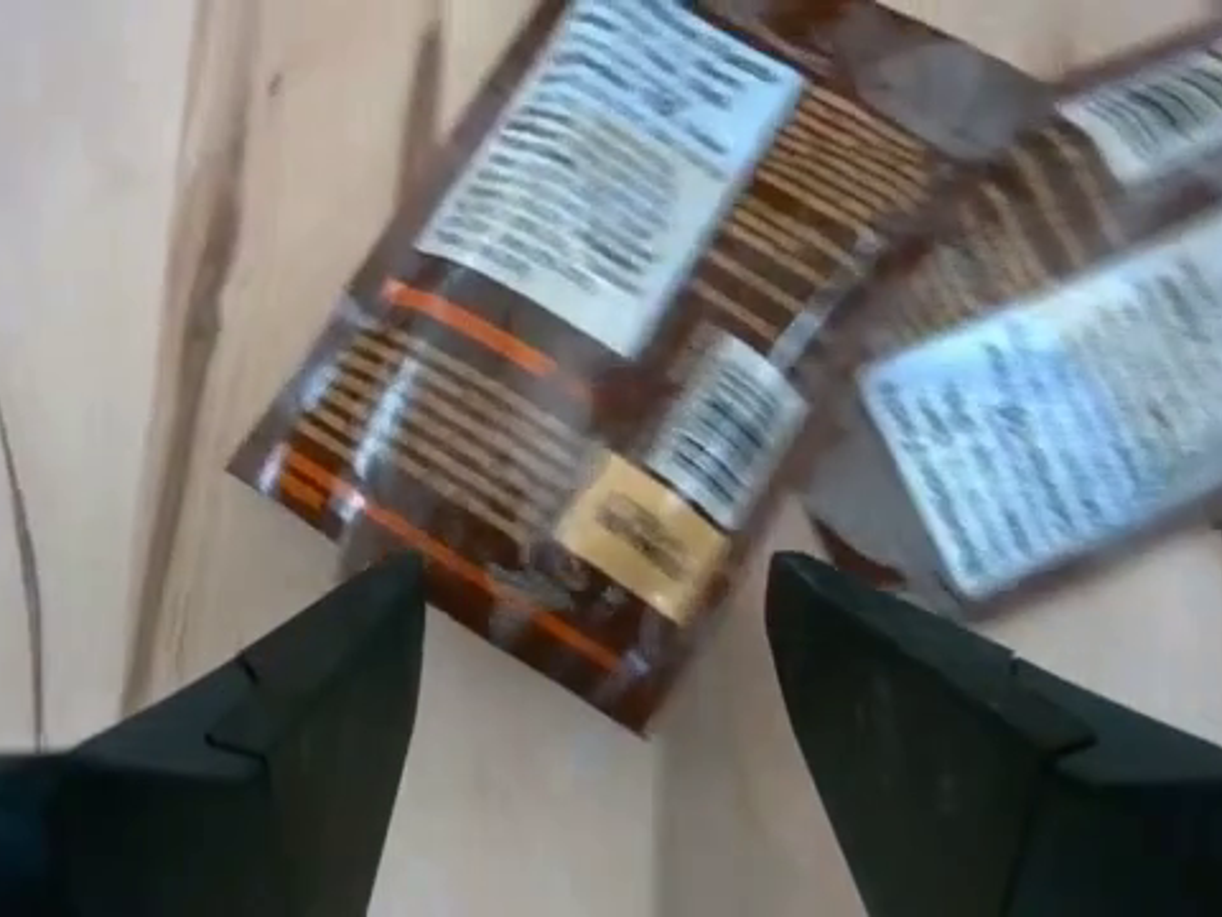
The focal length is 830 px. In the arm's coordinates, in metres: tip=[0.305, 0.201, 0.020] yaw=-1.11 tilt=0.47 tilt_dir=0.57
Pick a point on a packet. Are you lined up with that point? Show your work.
Packet: pixel (1075, 365)
Spot straight below the gripper: (604, 589)
Error right in the picture ~ 0.075 m
Error up in the picture ~ 0.035 m
Picture right, in the arm's axes = (cos(yaw), sin(yaw)) = (cos(-1.11), sin(-1.11)) = (0.445, -0.896)
Picture up, in the arm's axes = (-sin(yaw), cos(yaw)) = (0.896, 0.445)
Move = error right * picture right + error up * picture up = 0.075 * (0.445, -0.896) + 0.035 * (0.896, 0.445) = (0.065, -0.052) m
New position = tip + move = (0.305, 0.201) + (0.065, -0.052) = (0.370, 0.149) m
Distance to move = sqrt(0.065**2 + (-0.052)**2) = 0.083 m
Lined up (within 0.02 m)? 0.083 >= 0.02, so no
